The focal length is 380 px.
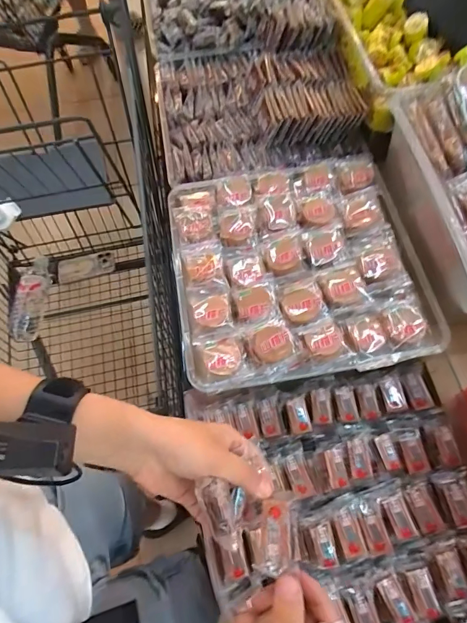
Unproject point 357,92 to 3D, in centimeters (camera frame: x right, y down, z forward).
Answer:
(19.1, -33.7, 58.6)

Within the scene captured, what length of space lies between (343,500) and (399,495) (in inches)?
2.38

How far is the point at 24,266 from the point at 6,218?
254 millimetres

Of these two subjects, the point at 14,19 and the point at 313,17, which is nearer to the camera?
the point at 313,17

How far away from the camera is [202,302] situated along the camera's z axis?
457mm

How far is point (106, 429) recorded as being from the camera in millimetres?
281

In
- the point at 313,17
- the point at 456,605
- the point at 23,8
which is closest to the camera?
the point at 456,605

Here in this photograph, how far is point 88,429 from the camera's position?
28.0 centimetres

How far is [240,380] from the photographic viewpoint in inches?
16.19

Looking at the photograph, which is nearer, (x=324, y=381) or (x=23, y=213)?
(x=324, y=381)

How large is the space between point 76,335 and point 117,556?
0.494 meters

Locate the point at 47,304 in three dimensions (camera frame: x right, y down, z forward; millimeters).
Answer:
(-462, -17, 930)

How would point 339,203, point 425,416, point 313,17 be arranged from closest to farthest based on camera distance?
point 425,416 < point 339,203 < point 313,17

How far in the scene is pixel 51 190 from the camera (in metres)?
0.705

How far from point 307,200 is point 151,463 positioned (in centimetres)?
38.2

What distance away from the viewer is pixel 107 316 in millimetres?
923

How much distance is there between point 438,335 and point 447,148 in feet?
0.700

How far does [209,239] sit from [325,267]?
15.3 centimetres

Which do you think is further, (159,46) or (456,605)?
(159,46)

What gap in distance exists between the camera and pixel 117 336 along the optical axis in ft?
2.942

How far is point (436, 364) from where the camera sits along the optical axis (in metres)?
0.461

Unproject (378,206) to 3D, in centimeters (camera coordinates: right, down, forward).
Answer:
(18.8, -13.7, 49.2)

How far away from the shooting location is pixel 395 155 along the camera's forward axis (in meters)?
0.518
